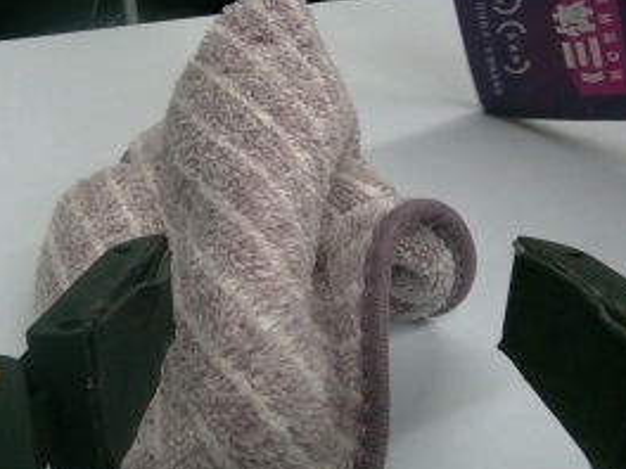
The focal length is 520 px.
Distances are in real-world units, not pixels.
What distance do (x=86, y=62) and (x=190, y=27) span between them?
94 millimetres

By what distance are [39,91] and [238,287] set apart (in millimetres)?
253

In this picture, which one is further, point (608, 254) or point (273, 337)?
point (608, 254)

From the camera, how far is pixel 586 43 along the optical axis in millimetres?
263

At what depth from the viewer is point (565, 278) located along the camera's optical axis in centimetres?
8.4

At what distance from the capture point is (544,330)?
90 mm

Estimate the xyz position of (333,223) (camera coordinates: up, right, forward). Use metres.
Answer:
(0.003, 0.006, 0.161)

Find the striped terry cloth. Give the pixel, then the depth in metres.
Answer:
(262, 249), 0.133 metres

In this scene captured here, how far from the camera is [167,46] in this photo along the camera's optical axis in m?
0.366

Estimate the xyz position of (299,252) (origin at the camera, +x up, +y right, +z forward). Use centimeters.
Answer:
(-0.5, -0.4, 14.3)

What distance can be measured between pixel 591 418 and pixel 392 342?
115 mm

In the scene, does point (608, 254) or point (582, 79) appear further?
point (582, 79)

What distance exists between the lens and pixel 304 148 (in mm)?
156

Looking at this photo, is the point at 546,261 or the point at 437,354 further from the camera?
the point at 437,354

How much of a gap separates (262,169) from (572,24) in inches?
8.03

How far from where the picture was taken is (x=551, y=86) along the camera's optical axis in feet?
0.943

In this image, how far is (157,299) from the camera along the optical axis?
0.085 meters

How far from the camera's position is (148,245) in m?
0.092
